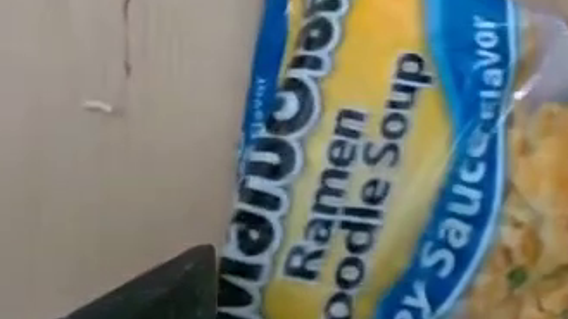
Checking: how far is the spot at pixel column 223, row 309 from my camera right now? Roughly 11.5 cm.
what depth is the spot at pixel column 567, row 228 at The spot at pixel column 567, row 228 sits about 11.9 cm away.
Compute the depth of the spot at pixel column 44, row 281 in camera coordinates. I'd estimate 14.6 cm.
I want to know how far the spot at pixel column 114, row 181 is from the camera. 14.8 cm.
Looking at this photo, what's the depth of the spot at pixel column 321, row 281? The depth is 11.7 cm.
